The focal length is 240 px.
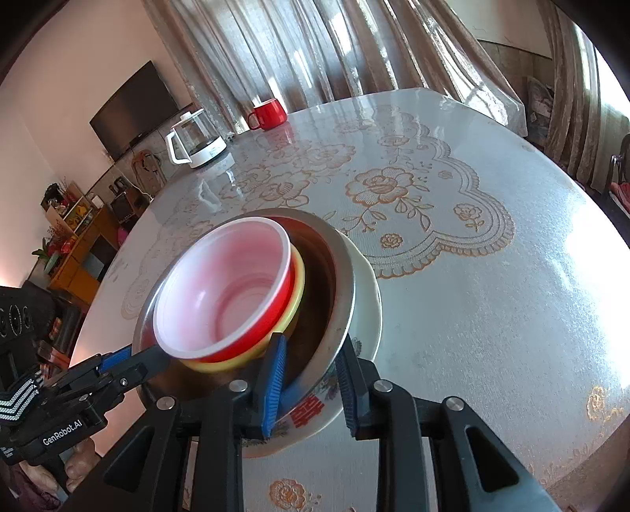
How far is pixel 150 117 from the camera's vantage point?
146.0cm

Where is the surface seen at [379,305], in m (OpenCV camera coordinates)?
(0.042, 0.018, 0.142)

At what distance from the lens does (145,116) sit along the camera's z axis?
1435 millimetres

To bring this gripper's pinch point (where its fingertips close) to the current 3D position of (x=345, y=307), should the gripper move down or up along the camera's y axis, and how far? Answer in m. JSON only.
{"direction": "up", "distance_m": 0.021}

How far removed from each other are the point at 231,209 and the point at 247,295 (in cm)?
23.5

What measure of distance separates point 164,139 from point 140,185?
1.891 ft

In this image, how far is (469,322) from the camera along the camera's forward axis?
0.150 m

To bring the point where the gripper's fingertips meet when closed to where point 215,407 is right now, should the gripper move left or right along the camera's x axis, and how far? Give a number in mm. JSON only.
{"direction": "left", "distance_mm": 32}

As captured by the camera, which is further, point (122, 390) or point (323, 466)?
point (323, 466)

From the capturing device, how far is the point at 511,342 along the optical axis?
0.127 metres

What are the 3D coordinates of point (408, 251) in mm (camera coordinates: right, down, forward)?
(91, -22, 209)

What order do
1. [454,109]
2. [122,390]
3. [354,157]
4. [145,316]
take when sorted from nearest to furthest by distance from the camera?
[122,390]
[145,316]
[354,157]
[454,109]

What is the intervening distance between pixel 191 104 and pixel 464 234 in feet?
7.067

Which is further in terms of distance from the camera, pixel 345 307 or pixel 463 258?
pixel 463 258

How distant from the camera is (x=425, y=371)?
0.143 metres

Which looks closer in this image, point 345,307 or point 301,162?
point 345,307

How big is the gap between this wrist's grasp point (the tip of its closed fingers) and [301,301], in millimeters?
26

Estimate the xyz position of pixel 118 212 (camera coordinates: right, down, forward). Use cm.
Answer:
(-217.1, -71.2, 204.9)

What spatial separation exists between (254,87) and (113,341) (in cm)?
184.8

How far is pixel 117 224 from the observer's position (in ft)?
7.271

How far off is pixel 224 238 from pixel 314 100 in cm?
178.3

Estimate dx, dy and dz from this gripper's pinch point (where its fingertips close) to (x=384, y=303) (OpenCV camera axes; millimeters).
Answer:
(59, -14, 57)

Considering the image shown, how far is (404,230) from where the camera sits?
0.226 m

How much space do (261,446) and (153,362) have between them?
0.087 meters

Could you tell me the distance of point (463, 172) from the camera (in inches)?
9.96

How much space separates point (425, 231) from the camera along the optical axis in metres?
0.216

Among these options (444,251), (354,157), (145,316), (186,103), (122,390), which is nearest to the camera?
(122,390)
